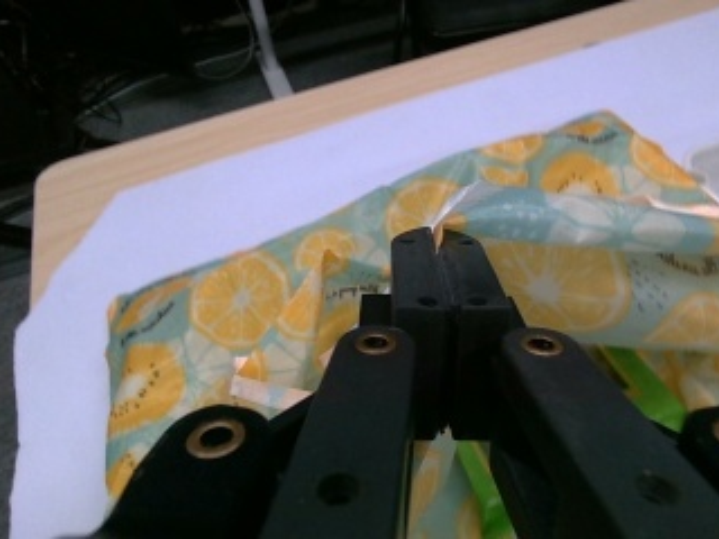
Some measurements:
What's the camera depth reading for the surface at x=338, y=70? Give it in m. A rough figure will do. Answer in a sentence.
It's about 1.7 metres away.

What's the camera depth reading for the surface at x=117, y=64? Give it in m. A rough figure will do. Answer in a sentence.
It's about 1.7 metres away.

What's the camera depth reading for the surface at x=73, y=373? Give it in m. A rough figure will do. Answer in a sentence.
It's about 0.3 metres away.

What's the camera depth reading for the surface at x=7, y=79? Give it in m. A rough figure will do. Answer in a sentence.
It's about 1.2 metres away.

